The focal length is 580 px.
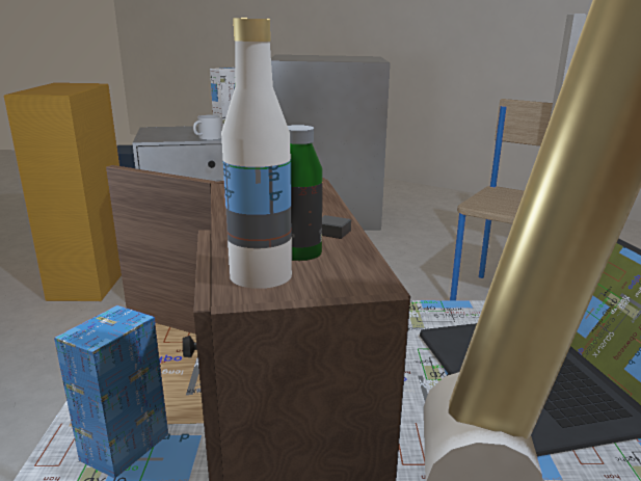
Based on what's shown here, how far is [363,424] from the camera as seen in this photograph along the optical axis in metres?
0.559

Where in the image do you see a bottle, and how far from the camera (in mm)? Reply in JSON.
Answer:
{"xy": [305, 194], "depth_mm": 576}

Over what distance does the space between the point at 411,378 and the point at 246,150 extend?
1.738 feet

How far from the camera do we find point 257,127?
0.489 m

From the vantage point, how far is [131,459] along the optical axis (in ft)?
2.315

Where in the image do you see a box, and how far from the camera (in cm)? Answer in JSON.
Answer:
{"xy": [113, 389], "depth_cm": 65.9}

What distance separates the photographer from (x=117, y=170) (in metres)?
0.961

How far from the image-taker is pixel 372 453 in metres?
0.574

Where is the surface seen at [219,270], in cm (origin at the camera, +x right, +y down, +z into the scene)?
(-10.0, 3.0, 57.6)

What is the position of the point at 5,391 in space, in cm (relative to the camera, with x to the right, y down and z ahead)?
(-104.7, 50.2, 192.6)

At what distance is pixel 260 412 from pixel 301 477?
0.093 metres

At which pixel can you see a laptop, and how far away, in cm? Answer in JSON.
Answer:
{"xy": [626, 352], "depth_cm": 84.6}

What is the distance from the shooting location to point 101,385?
642 millimetres

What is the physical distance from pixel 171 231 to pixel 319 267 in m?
0.440

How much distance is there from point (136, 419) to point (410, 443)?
1.150 feet

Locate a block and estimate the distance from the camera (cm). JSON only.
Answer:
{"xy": [336, 226], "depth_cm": 65.8}

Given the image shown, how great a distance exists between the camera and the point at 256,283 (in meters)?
0.536

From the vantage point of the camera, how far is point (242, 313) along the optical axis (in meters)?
0.493

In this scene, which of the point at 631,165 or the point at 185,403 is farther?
the point at 185,403
